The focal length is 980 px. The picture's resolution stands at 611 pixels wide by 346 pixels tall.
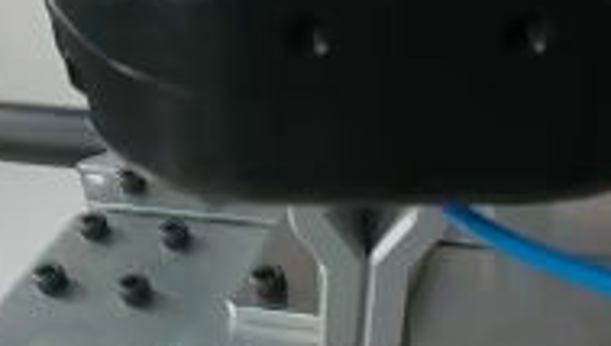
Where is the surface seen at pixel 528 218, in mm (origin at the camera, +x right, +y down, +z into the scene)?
(71, 15, 315)

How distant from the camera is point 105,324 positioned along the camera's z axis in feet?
0.936

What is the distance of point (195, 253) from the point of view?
12.34 inches

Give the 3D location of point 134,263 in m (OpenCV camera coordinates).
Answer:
(-0.055, 0.029, 0.312)

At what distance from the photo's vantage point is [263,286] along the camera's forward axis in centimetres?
28.0

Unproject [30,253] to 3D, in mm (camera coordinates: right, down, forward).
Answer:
(-444, 130, 1575)

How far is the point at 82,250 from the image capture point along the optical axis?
31.9cm

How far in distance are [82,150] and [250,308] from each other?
0.208m

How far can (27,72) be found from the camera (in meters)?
1.852

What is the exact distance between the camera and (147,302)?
0.293 m

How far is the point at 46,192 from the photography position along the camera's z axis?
1.719 meters

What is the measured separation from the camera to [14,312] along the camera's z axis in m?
0.294

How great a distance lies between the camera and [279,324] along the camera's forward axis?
10.90 inches
